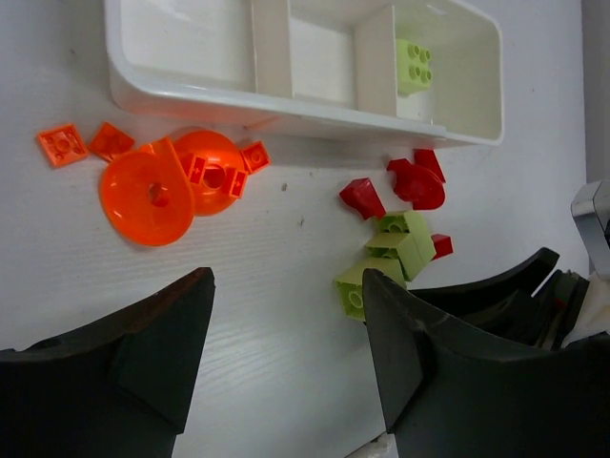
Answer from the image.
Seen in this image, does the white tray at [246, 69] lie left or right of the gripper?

Left

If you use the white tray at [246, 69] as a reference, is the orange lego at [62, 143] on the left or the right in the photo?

Left

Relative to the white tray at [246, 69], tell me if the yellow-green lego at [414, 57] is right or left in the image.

Right

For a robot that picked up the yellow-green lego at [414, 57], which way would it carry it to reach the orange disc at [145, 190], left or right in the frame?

Left

